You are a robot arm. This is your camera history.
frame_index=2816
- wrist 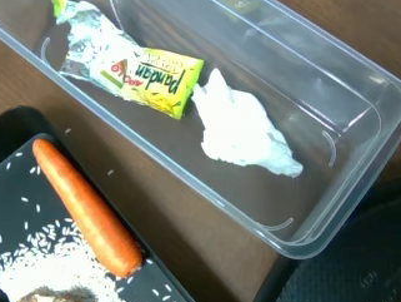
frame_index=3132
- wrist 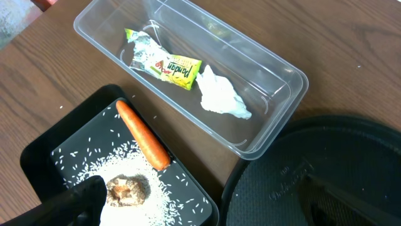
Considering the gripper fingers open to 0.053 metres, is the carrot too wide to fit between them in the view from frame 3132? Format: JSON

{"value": false}

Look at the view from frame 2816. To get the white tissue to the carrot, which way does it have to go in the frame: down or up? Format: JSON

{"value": "down"}

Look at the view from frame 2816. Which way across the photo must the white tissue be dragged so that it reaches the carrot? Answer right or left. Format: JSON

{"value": "left"}

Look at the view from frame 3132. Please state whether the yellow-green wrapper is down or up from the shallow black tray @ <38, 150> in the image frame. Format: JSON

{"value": "up"}

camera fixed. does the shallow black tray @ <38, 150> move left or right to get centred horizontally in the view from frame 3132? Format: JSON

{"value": "right"}

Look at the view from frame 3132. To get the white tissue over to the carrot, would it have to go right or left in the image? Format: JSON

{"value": "left"}

